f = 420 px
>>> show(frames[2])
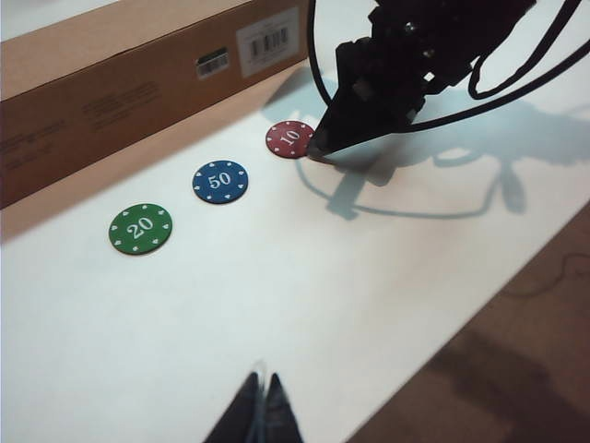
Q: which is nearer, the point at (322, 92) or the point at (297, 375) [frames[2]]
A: The point at (297, 375), I think.
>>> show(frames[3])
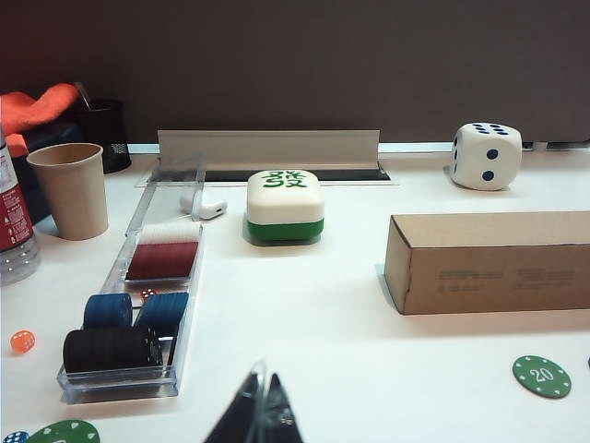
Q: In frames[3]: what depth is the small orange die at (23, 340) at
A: About 32.1 centimeters.
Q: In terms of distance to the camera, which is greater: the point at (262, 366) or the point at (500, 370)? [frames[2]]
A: That's the point at (500, 370).
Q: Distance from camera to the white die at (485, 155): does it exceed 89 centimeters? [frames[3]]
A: No.
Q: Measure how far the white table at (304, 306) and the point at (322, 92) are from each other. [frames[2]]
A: That's roughly 14.5 centimeters.
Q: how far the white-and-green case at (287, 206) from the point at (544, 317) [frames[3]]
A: The distance is about 26.0 centimeters.
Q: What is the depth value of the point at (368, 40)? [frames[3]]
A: 66.7 centimeters.
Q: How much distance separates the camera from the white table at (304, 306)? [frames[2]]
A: 23.6 centimeters, roughly.
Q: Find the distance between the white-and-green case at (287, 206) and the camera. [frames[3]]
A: That's 44.5 centimeters.
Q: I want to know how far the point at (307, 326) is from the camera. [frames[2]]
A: 22.9 centimeters.
